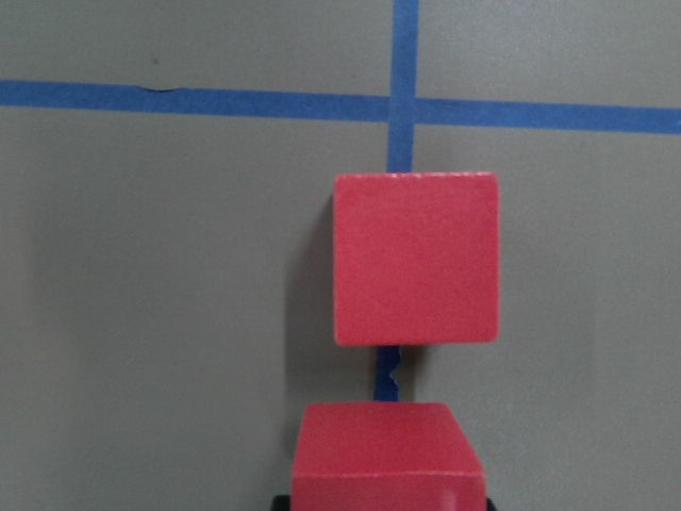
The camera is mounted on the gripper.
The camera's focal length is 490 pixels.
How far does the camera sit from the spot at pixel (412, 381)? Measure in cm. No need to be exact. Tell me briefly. From where the picture was taken, the spot at pixel (412, 381) is about 20 centimeters away.
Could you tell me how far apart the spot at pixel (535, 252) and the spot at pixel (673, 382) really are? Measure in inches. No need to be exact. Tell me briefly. distance from the spot at pixel (535, 252) to the spot at pixel (673, 382) is roughly 3 inches
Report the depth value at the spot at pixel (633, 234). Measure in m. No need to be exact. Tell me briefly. The camera sees the spot at pixel (633, 234) at a depth of 0.19 meters.
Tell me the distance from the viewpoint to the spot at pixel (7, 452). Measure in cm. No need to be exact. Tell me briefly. From the viewpoint of this photo, the spot at pixel (7, 452) is 20 centimeters away.
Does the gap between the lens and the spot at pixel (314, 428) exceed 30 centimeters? nope
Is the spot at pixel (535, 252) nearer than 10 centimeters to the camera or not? nope
